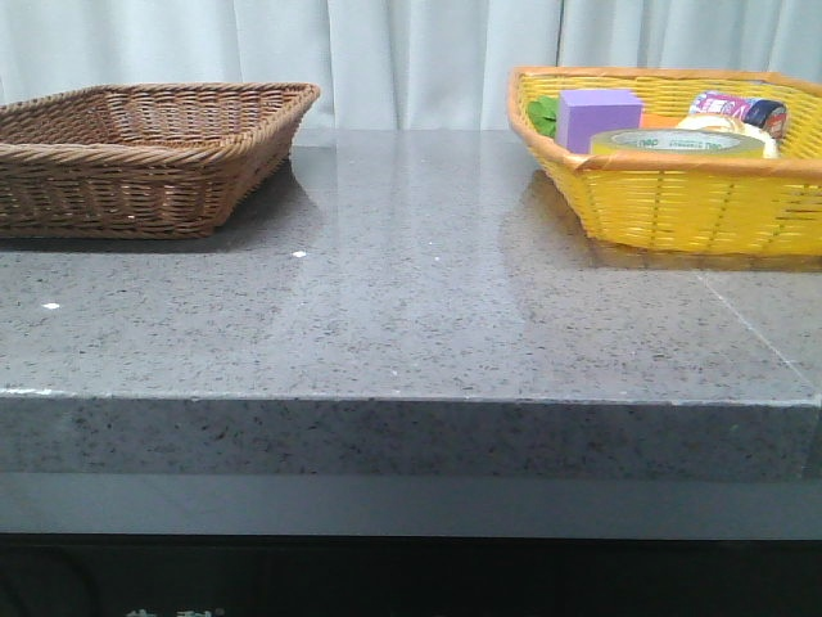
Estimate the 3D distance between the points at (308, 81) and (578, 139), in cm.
41.5
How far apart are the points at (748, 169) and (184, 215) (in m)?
0.327
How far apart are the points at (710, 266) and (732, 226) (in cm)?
3.2
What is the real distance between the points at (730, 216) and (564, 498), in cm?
18.8
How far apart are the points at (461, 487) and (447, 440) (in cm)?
4.5
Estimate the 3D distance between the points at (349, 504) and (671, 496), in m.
0.148
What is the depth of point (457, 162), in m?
0.863
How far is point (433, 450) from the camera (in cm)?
25.9
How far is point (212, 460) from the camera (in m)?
0.263
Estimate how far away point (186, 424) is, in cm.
25.7
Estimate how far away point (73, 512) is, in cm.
29.8
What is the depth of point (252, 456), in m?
0.262
